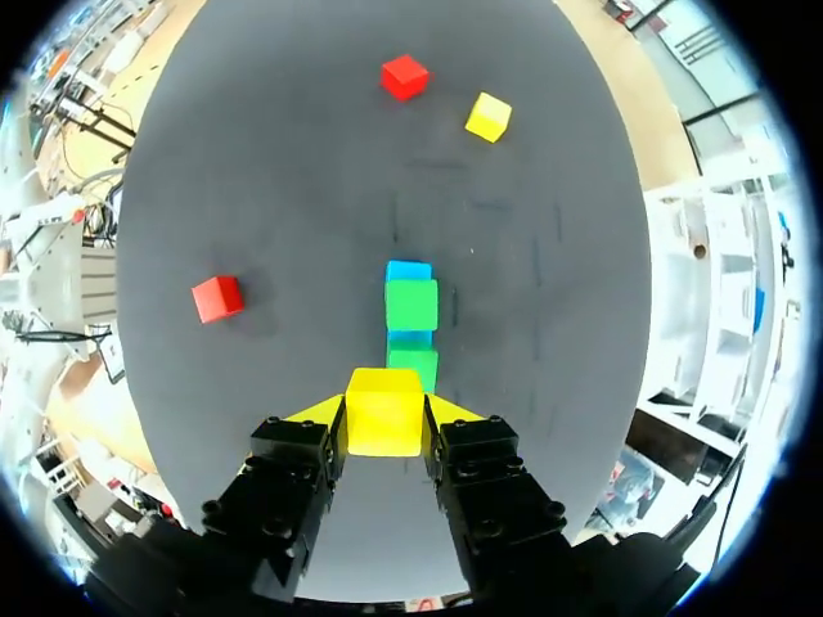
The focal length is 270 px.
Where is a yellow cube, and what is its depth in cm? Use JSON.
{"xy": [490, 115], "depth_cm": 18.3}
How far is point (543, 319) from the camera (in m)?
0.225
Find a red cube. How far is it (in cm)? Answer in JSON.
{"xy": [219, 298], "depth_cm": 17.5}
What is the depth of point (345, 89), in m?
0.197
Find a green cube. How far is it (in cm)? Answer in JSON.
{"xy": [409, 298], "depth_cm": 15.6}
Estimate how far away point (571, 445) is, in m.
0.241
